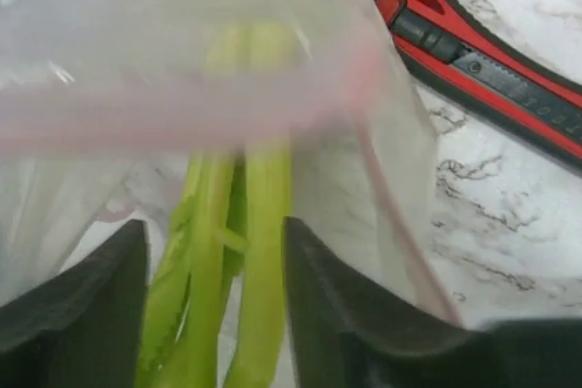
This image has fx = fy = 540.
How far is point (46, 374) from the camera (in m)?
0.072
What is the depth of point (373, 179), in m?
0.279
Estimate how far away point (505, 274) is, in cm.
25.1
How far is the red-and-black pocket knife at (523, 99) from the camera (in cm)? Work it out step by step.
Physical size ≈ 3.3 cm
Edge pixels: (504, 130), (544, 66)
Apparent size = sqrt((544 - 504)^2 + (130 - 66)^2) = 75 px
Distance from the camera = focal length * physical size / apparent size = 540 * 3.3 / 75 = 23.8 cm
